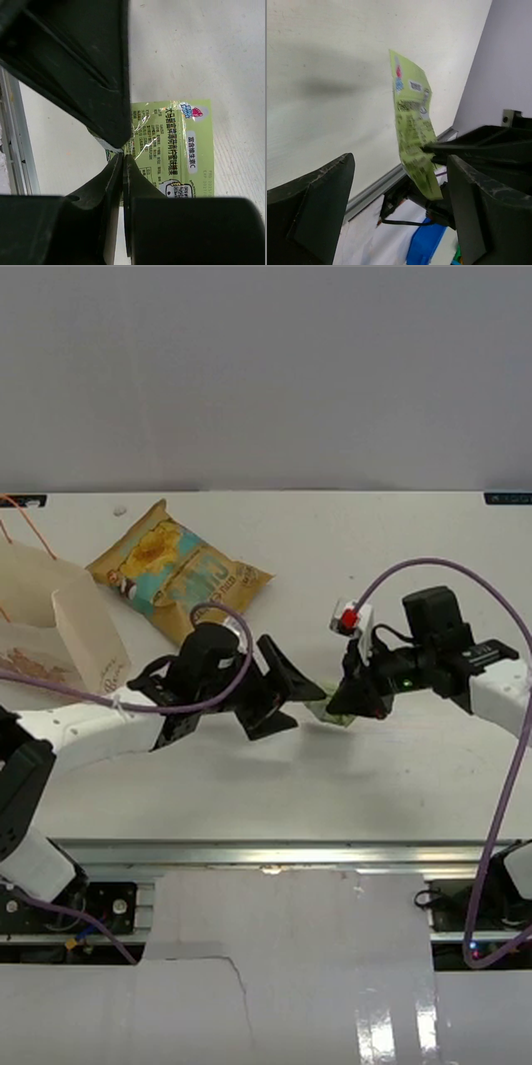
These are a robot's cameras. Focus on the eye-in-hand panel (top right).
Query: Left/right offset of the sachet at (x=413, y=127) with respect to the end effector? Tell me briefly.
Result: About 1.0 cm right, I think.
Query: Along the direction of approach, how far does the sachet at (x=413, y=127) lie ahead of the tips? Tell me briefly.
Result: Roughly 2.2 cm ahead of the tips.
